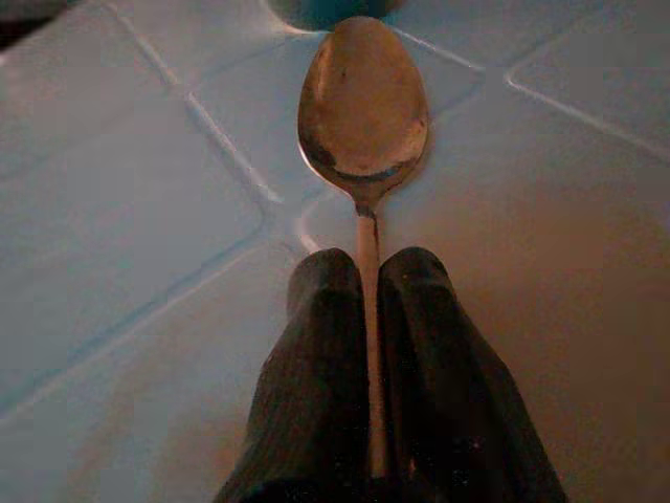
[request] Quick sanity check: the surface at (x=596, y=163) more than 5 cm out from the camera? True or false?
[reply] True.
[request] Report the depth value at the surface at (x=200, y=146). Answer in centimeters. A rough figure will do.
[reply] 15
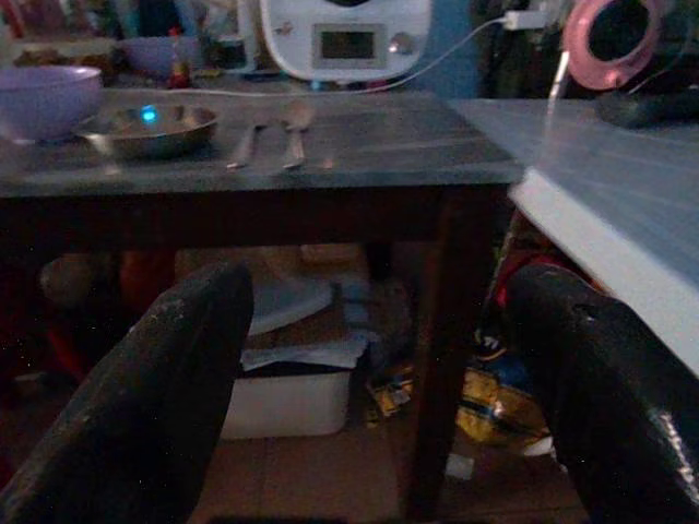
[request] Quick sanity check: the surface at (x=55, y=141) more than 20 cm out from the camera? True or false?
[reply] True.
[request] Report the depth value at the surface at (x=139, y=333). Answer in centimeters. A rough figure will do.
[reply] 7
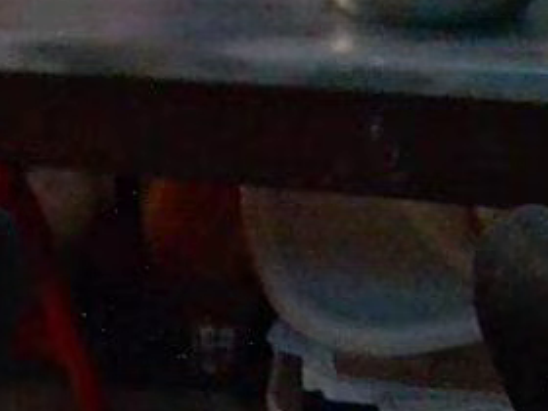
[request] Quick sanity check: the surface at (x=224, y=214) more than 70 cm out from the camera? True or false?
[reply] True.
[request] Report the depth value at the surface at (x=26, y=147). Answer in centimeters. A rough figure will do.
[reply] 42
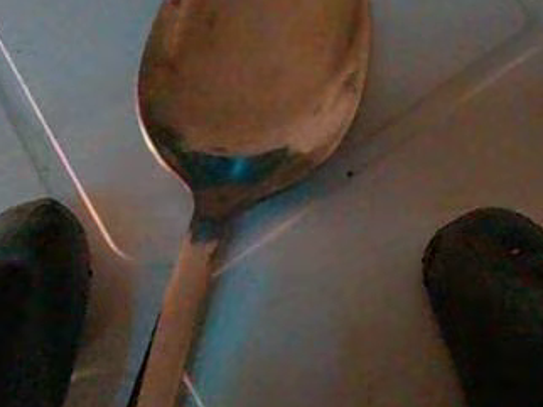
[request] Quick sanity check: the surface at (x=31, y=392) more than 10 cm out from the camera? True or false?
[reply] False.
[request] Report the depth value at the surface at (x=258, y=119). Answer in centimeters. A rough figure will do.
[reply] 11
